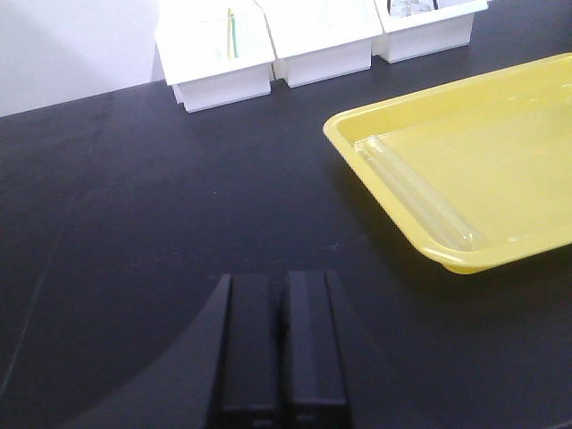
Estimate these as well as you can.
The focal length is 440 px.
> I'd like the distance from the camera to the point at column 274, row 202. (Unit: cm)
42.5
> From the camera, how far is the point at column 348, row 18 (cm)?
70.0
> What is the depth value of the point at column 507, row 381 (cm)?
24.5
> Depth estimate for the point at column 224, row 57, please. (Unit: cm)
75.0
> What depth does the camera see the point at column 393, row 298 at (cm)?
30.4
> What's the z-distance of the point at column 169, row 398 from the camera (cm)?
6.8
